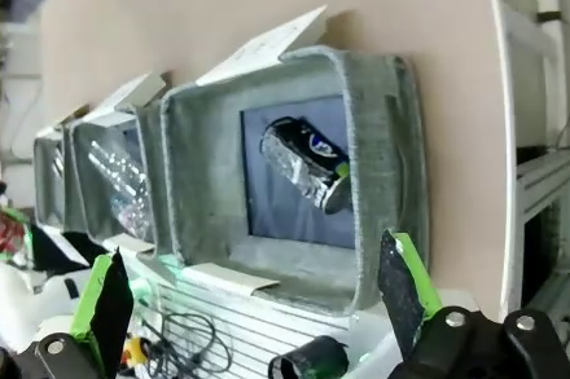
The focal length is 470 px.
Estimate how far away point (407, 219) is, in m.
0.360
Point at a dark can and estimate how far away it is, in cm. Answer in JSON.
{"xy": [296, 149], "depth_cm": 44.9}
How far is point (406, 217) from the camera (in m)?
0.360
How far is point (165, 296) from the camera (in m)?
0.899
